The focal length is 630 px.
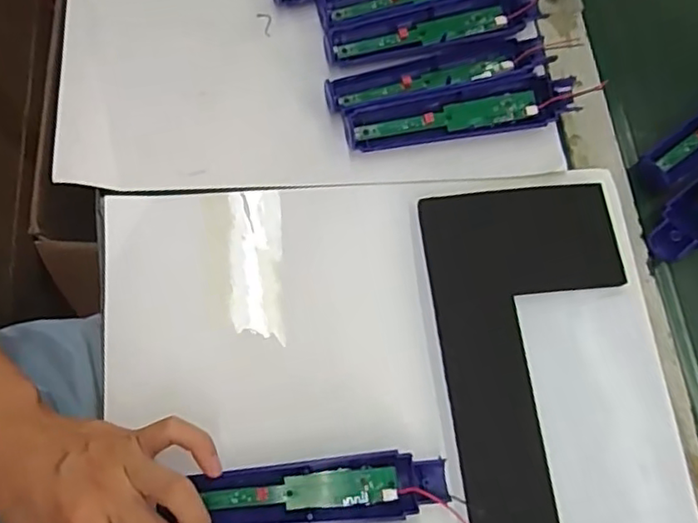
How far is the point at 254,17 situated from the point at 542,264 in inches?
11.31

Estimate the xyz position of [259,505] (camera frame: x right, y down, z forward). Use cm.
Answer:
(-5.5, 14.8, 38.2)

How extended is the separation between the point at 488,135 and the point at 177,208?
0.769ft

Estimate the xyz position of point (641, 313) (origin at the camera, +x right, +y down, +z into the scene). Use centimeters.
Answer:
(20.0, 3.5, 45.0)

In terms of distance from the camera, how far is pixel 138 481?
336 millimetres

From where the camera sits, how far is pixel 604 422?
427 millimetres

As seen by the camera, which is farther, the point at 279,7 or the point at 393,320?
the point at 279,7

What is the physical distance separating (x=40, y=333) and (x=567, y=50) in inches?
20.50

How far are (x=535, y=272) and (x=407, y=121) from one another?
0.14m

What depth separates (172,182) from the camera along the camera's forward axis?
437 mm

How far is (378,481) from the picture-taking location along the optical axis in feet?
1.28

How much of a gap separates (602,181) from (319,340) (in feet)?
0.78

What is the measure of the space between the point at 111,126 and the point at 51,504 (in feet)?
0.83

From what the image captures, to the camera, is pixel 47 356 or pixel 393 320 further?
pixel 47 356

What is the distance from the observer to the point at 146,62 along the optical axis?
462 mm

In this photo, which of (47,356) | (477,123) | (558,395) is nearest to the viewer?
(558,395)

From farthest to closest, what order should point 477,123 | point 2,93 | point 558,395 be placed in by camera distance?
point 2,93 → point 477,123 → point 558,395

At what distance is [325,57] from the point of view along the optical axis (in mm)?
475

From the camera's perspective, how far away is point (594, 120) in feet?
1.63

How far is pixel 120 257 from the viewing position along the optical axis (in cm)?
42.5

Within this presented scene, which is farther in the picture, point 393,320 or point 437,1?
point 437,1

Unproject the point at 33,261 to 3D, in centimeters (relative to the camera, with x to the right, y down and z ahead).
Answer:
(-46.6, 0.0, 89.9)

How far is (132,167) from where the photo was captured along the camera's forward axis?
0.43m
